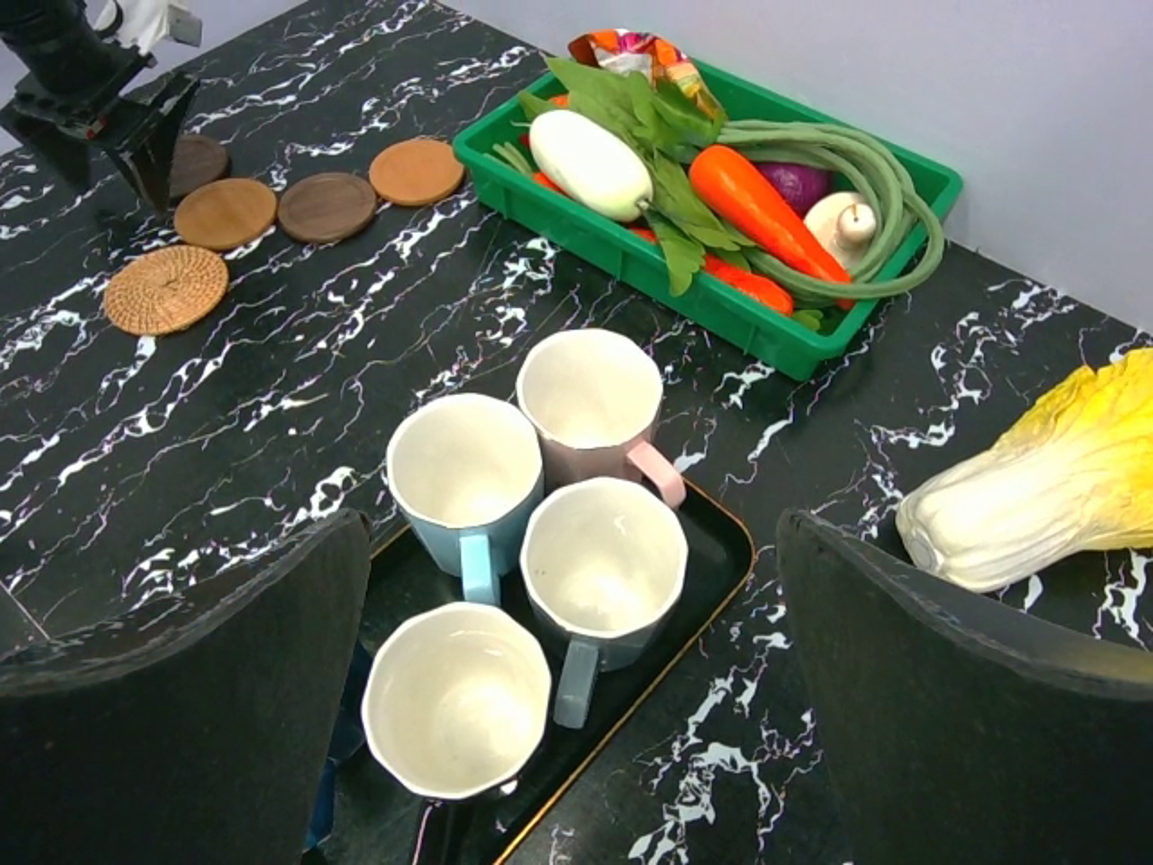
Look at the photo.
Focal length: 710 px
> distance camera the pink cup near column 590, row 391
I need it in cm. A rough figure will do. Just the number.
42
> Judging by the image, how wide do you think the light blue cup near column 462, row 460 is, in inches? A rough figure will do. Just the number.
3
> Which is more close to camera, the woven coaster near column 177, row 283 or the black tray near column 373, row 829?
black tray
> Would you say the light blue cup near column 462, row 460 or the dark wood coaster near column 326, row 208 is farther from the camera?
dark wood coaster
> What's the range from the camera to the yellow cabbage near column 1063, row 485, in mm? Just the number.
416
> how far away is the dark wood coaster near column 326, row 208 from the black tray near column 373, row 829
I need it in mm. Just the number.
511
